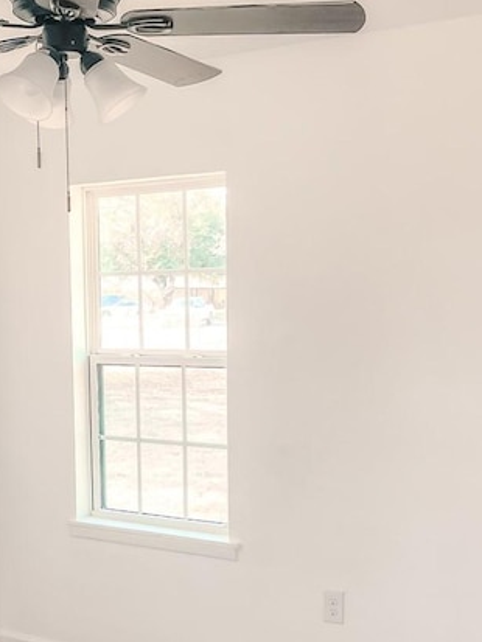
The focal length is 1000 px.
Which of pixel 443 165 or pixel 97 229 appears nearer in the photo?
pixel 443 165

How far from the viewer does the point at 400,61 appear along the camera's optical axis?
3474 millimetres

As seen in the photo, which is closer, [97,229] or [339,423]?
[339,423]

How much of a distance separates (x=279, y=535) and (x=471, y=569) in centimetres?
73

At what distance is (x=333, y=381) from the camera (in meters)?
3.61

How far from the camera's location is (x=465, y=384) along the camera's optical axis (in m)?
3.38

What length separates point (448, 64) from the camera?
11.1ft

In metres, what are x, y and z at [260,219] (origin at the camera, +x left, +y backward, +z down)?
(-0.07, -3.74, -0.37)

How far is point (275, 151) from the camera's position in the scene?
12.2 ft

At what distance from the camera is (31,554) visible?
14.2 ft

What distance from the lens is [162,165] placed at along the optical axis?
395cm

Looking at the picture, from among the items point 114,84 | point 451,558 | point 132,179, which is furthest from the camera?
point 132,179

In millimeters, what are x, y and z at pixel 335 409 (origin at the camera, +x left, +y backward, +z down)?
(-336, -3610, 321)

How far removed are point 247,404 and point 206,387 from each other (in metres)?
0.28

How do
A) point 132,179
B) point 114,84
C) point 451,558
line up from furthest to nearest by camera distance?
1. point 132,179
2. point 451,558
3. point 114,84

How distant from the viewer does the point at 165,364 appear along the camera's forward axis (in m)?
4.10

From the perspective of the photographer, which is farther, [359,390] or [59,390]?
[59,390]

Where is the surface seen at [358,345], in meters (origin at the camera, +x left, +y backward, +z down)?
(-0.41, -3.56, 0.09)

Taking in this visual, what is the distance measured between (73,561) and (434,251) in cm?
202

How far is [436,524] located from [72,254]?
1.84 m

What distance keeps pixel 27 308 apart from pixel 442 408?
1871 mm

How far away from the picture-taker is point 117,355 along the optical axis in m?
4.21

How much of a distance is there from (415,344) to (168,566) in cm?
137
